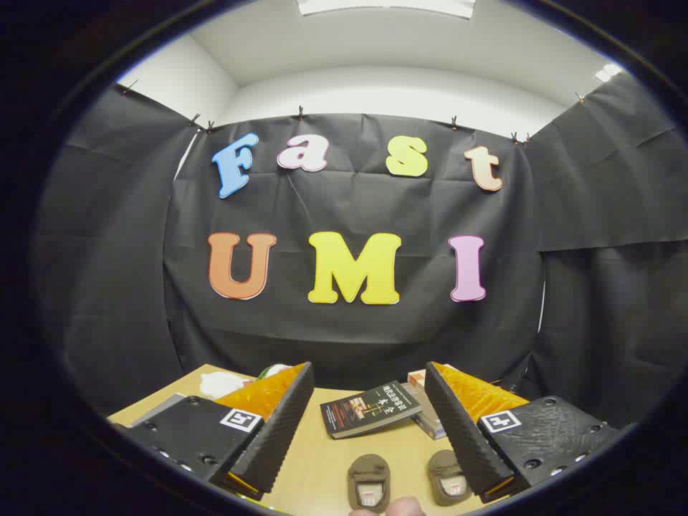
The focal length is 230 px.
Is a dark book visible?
Yes.
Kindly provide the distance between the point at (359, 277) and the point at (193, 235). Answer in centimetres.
82.5 cm.
